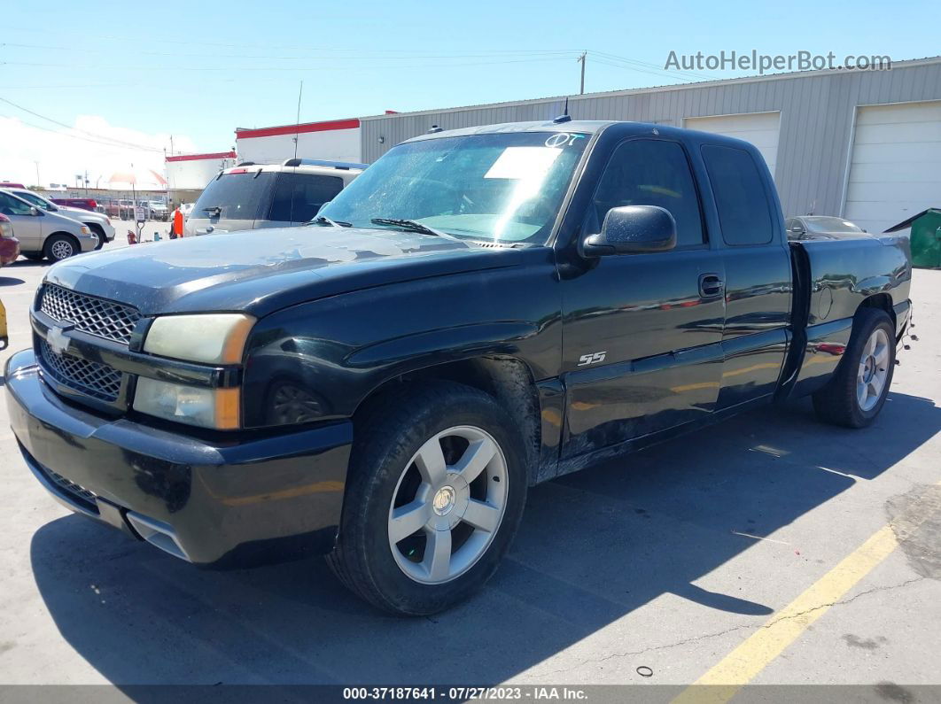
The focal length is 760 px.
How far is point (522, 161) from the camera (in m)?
3.55
